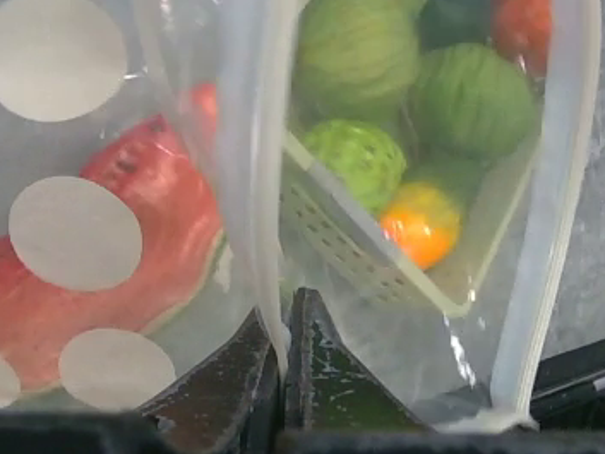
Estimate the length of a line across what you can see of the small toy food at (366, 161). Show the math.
Real size ≈ 6.1 cm
Edges: (327, 122), (394, 190)
Size in the image = sqrt((394 - 327)^2 + (190 - 122)^2) = 95 px
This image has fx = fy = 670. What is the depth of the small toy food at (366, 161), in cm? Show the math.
Distance from the camera = focal length * real size / size in the image = 670 * 6.1 / 95 = 43.0 cm
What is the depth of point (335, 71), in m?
0.42
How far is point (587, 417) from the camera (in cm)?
59.7
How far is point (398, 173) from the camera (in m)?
0.43
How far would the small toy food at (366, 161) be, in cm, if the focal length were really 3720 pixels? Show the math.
Distance from the camera = focal length * real size / size in the image = 3720 * 6.1 / 95 = 238.9 cm
